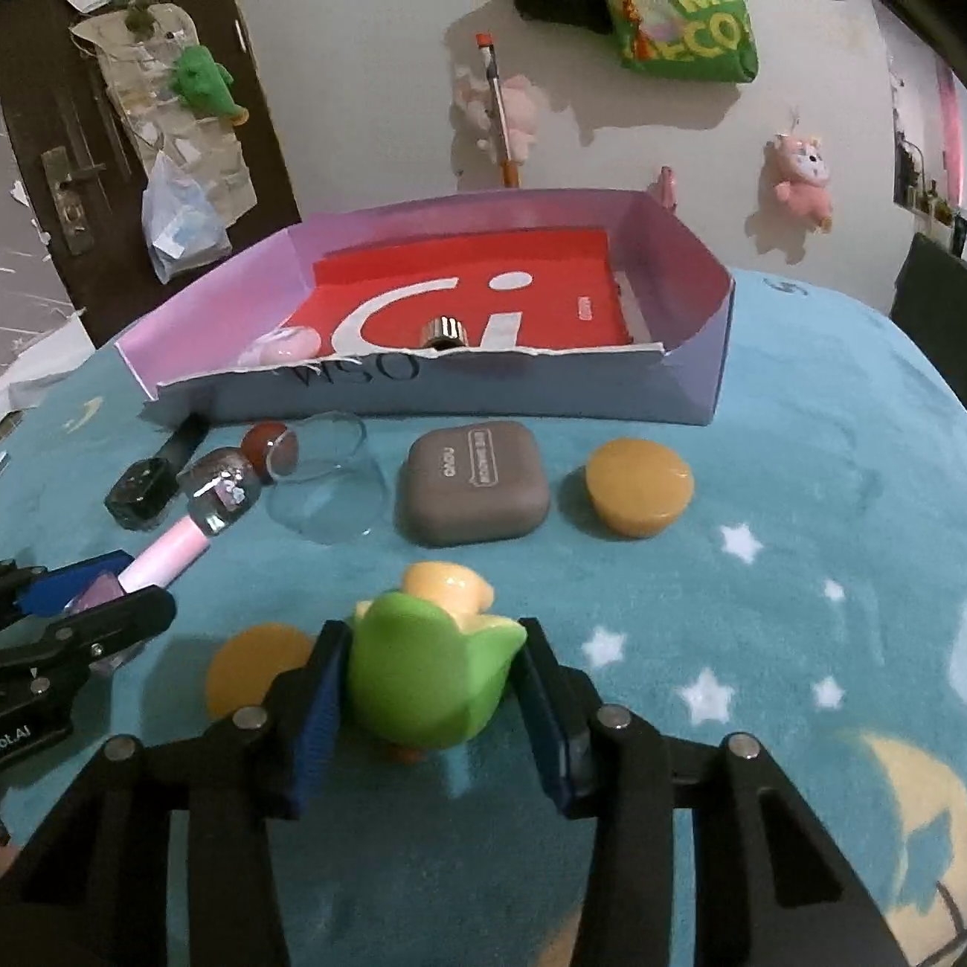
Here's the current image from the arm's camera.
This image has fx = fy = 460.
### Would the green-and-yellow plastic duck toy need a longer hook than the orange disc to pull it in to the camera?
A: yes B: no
B: no

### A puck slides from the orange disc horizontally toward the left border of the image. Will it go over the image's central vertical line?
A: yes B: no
A: yes

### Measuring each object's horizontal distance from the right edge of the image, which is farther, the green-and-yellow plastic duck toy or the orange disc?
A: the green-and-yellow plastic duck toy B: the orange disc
A: the green-and-yellow plastic duck toy

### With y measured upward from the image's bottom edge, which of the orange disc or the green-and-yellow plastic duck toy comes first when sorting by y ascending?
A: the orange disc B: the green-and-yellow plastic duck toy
B: the green-and-yellow plastic duck toy

